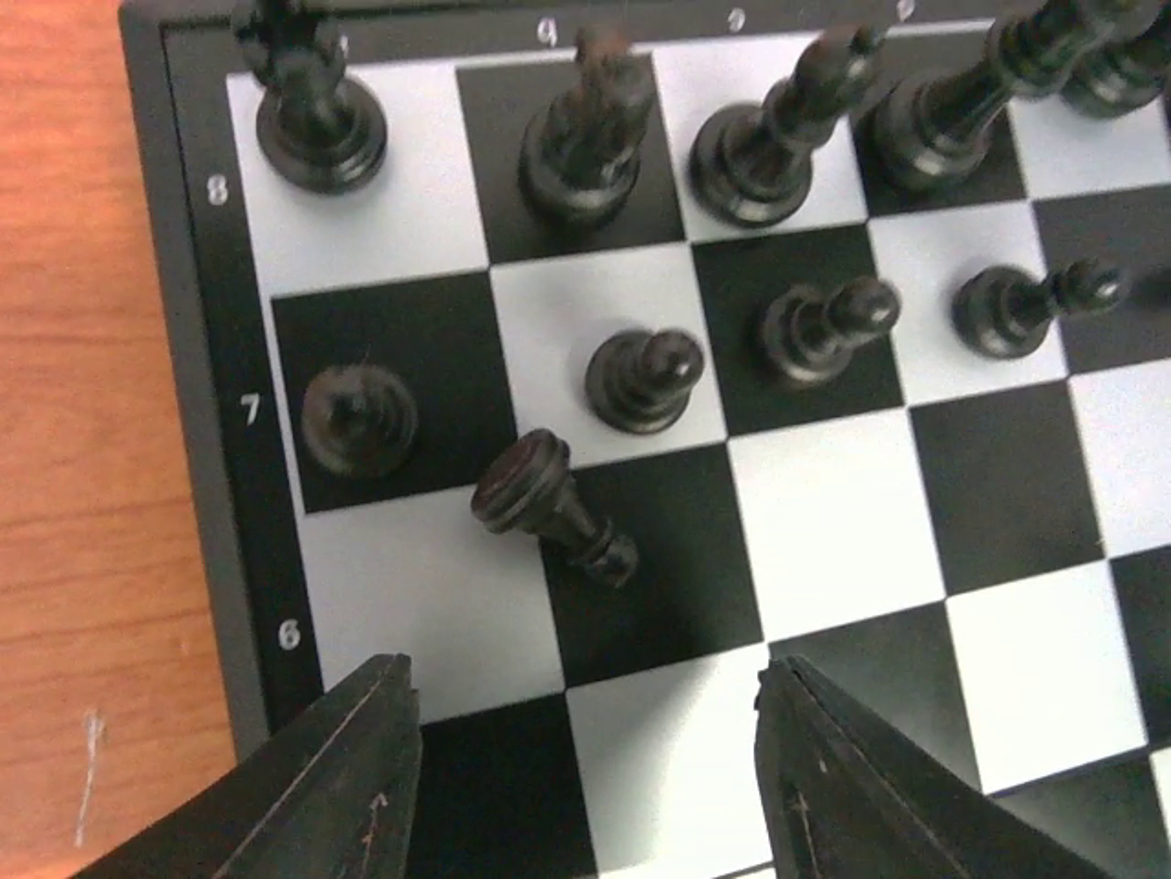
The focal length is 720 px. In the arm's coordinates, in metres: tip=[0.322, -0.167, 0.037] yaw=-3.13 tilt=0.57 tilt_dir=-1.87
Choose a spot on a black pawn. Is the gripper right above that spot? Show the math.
Black pawn: pixel (526, 493)
Going straight down, the gripper lands at: (577, 688)
Gap right in the image ≈ -0.010 m
Gap up in the image ≈ 0.027 m
Image right, in the arm's axes = (cos(yaw), sin(yaw)) = (cos(-3.13), sin(-3.13)) = (-1.000, -0.012)
Image up, in the arm's axes = (-sin(yaw), cos(yaw)) = (0.012, -1.000)
Move = gap right × image right + gap up × image up = -0.010 × (-1.000, -0.012) + 0.027 × (0.012, -1.000) = (0.010, -0.027) m
Target = tip + move = (0.322, -0.167) + (0.010, -0.027) = (0.332, -0.194) m
Length of the move = √(0.010² + (-0.027)²) = 0.029 m
Lined up (within 0.02 m)? 0.029 ≥ 0.02, so no
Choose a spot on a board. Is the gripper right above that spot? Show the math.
Board: pixel (937, 522)
Going straight down, the gripper lands at: (577, 688)
Gap right in the image ≈ 0.059 m
Gap up in the image ≈ 0.023 m
Image right, in the arm's axes = (cos(yaw), sin(yaw)) = (cos(-3.13), sin(-3.13)) = (-1.000, -0.012)
Image up, in the arm's axes = (-sin(yaw), cos(yaw)) = (0.012, -1.000)
Move = gap right × image right + gap up × image up = 0.059 × (-1.000, -0.012) + 0.023 × (0.012, -1.000) = (-0.059, -0.024) m
Target = tip + move = (0.322, -0.167) + (-0.059, -0.024) = (0.263, -0.191) m
Length of the move = √((-0.059)² + (-0.024)²) = 0.064 m
Lined up (within 0.02 m)? 0.064 ≥ 0.02, so no
